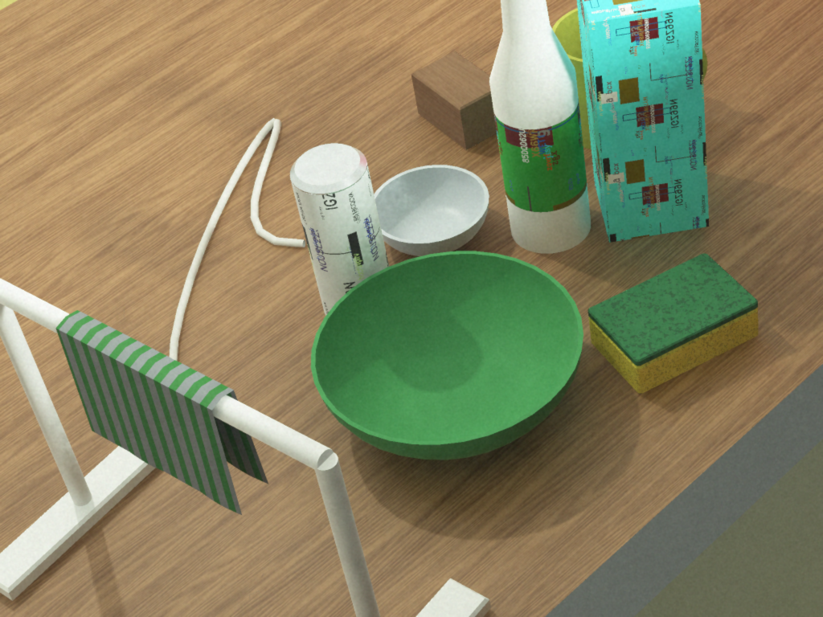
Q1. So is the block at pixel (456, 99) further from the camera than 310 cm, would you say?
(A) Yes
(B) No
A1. (B) No

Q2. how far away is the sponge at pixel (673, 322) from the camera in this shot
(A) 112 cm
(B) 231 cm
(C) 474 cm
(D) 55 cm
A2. (A) 112 cm

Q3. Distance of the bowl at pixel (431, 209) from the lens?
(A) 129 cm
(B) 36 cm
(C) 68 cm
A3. (A) 129 cm

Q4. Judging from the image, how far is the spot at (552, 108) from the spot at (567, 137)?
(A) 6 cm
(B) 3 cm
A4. (B) 3 cm

